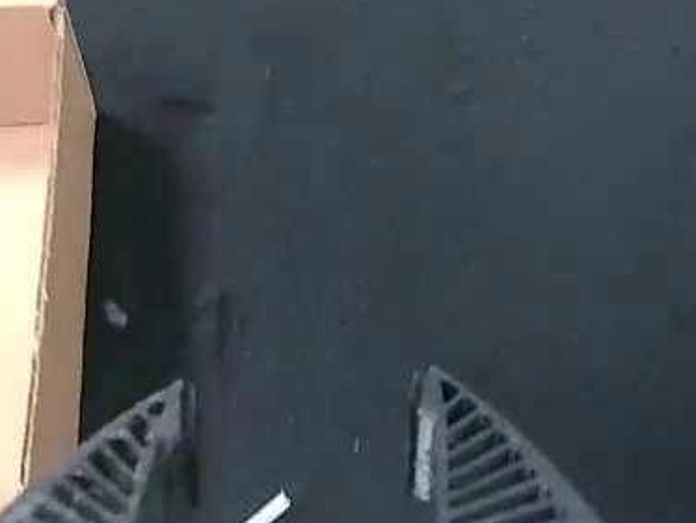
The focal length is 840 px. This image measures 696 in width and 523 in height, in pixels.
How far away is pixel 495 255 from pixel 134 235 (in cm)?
10.5

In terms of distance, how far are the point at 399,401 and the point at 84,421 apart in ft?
0.28

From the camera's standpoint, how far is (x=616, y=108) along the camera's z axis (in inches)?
10.77

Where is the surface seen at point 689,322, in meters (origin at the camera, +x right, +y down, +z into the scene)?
(0.093, 0.017, 0.241)

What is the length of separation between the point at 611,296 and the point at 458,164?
0.06 meters

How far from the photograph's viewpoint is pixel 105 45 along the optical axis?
278 mm

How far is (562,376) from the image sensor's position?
23.3cm

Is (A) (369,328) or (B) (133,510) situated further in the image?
(A) (369,328)

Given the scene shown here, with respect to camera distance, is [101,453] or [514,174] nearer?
[101,453]

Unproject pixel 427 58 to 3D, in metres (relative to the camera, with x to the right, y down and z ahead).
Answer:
(0.025, -0.065, 0.280)

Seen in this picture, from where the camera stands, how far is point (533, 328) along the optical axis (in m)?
0.24

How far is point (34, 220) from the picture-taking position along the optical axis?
244mm

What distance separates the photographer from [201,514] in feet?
0.69

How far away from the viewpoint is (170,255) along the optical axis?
243mm

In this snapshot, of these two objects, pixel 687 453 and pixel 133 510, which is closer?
pixel 133 510

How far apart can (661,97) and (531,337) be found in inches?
3.69

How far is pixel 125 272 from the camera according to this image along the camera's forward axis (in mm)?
240
